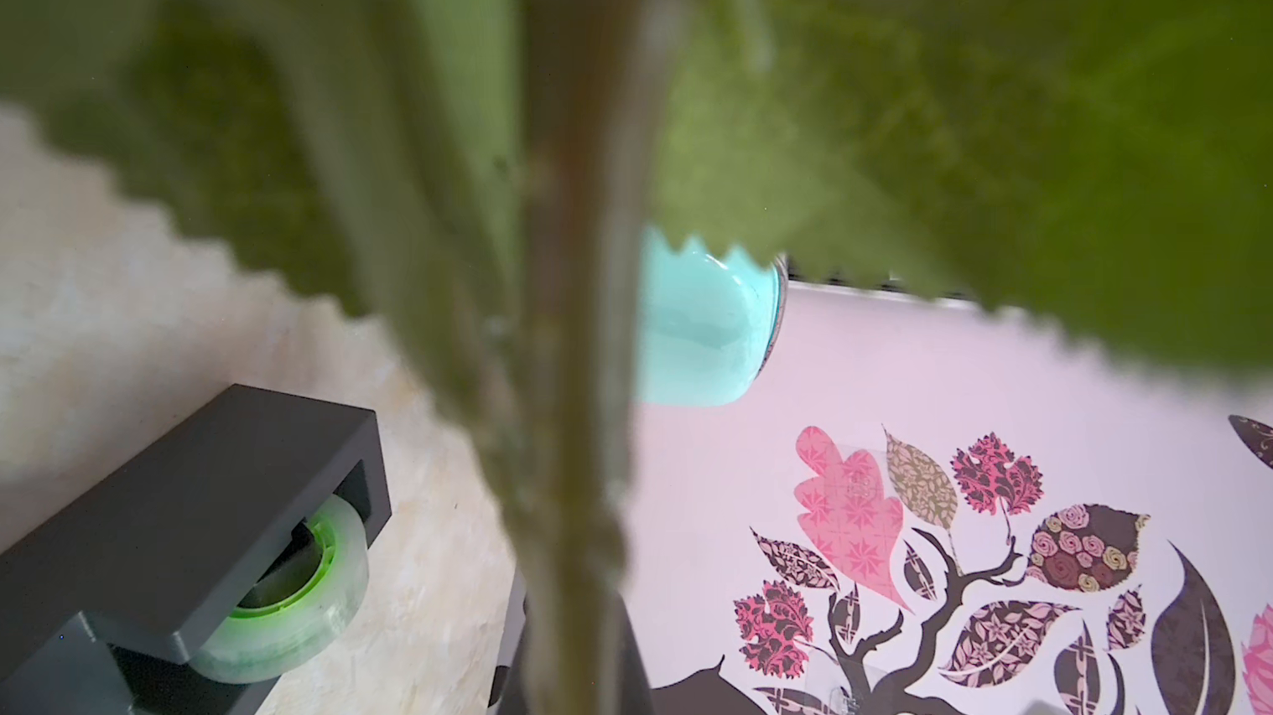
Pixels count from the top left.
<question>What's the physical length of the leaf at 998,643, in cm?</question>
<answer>10.5 cm</answer>
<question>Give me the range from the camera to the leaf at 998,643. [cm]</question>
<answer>56.2 cm</answer>
